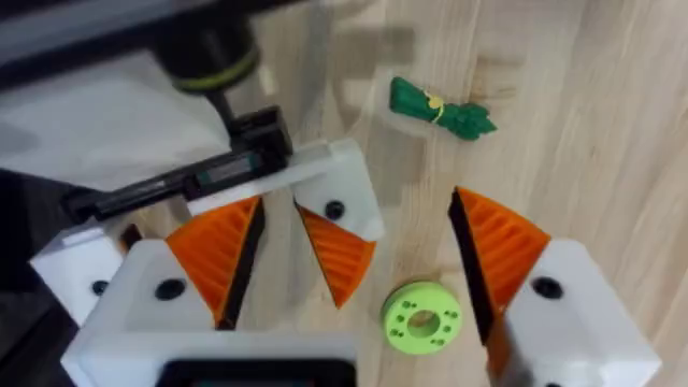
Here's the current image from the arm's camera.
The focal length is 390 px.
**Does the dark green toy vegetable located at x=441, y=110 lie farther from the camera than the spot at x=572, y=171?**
nope

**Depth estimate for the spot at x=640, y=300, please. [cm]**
48 centimetres

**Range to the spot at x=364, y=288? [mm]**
435 millimetres

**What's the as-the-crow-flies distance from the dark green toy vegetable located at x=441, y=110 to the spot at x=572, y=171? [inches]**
7 inches

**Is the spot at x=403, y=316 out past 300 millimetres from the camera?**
yep

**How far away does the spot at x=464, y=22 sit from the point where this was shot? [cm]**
35 centimetres

